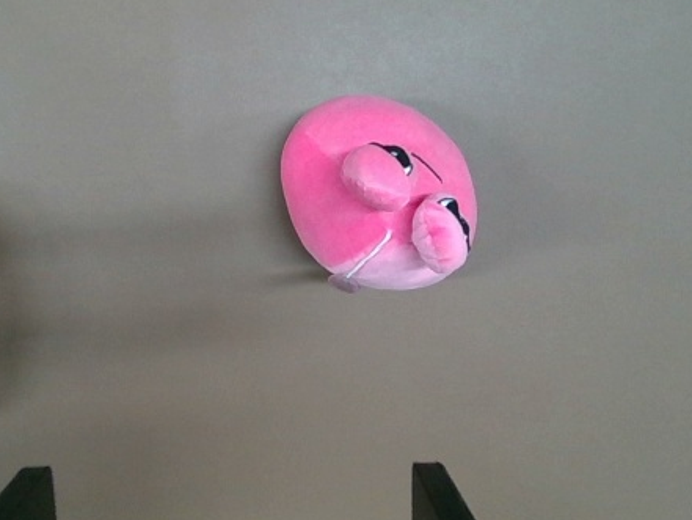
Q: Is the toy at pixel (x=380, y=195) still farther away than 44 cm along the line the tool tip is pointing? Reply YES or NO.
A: NO
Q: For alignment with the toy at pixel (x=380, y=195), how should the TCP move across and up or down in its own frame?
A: right 8.6 cm / up 7.0 cm
